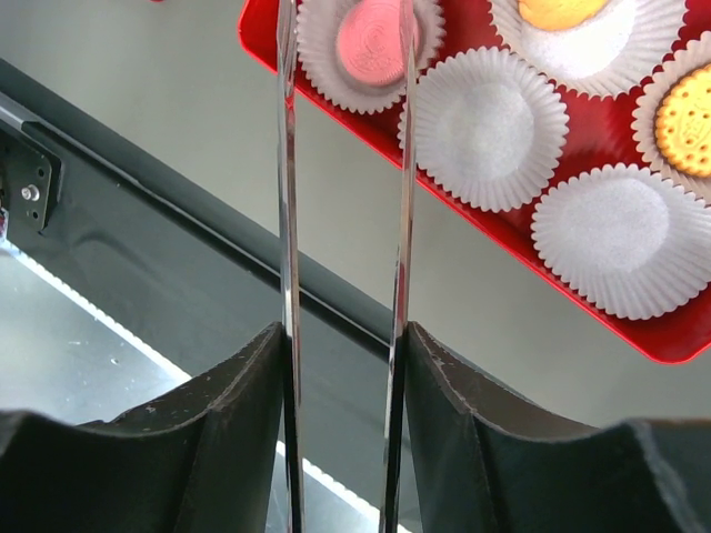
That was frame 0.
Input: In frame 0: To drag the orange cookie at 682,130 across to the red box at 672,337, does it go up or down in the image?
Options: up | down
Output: down
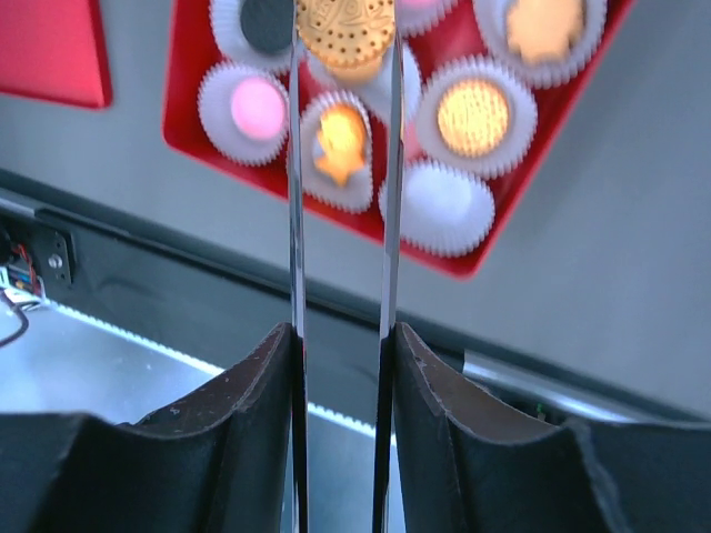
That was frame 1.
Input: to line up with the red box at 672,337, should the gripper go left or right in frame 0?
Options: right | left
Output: right
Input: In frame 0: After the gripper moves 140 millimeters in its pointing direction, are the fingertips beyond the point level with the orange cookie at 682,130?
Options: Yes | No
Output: Yes
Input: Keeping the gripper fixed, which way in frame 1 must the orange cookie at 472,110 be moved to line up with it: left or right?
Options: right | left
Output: left
